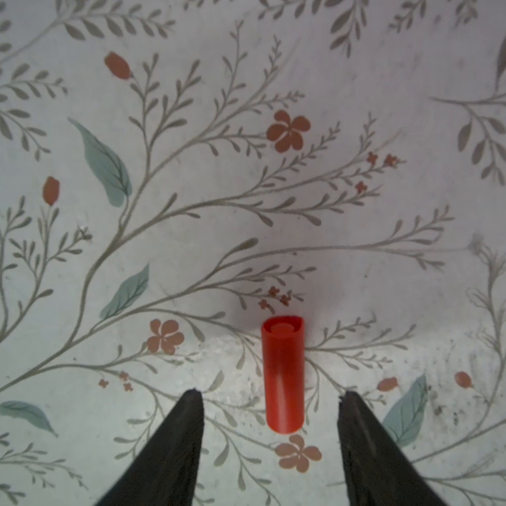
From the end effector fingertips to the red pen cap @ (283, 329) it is 25 millimeters.
